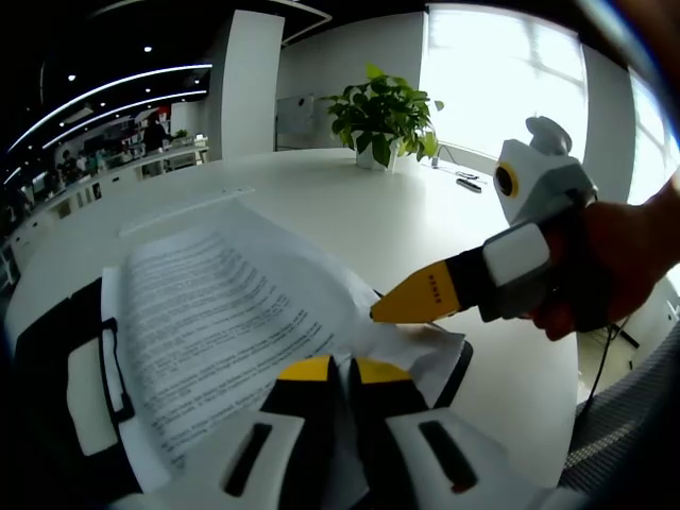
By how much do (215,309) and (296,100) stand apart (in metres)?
3.434

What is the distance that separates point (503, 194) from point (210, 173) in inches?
28.07

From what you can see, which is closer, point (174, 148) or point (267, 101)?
point (267, 101)

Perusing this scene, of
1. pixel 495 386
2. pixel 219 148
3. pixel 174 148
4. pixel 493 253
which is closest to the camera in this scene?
pixel 493 253

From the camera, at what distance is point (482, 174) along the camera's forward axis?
1.180 meters

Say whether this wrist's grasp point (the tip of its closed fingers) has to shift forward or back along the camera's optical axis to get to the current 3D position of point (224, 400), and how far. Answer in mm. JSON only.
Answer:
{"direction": "back", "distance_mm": 29}

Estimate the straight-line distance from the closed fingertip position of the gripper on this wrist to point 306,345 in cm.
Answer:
2.8

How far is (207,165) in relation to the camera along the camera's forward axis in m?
0.698

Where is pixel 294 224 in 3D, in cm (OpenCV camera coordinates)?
(-6.4, -4.0, 29.0)

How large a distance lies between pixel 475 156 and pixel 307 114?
2234 millimetres

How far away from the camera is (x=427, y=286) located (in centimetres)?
10.6

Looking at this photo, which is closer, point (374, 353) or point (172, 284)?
point (374, 353)

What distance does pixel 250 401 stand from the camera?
8.9 cm

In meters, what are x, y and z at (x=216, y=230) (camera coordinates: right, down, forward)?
(-0.160, -0.032, 0.249)

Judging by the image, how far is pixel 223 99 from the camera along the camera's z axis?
1797 millimetres

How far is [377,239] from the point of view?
0.895ft

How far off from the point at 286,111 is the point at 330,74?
0.892 m

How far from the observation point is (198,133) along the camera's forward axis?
4.807 metres

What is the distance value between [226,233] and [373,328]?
20.5 centimetres

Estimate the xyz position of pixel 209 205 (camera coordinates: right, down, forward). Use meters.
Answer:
(-0.235, -0.088, 0.338)

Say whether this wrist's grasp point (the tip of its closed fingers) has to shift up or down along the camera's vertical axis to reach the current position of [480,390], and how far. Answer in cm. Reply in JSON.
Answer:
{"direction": "down", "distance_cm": 3.2}

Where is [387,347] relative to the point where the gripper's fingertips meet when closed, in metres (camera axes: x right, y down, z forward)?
(0.023, -0.002, 0.011)

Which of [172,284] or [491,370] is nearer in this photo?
[491,370]

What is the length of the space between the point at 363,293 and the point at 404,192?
37.5cm

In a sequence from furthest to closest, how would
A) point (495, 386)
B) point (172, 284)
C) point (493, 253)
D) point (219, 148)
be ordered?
1. point (219, 148)
2. point (172, 284)
3. point (495, 386)
4. point (493, 253)

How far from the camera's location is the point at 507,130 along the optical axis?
4.709 ft

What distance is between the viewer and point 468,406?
0.328 ft
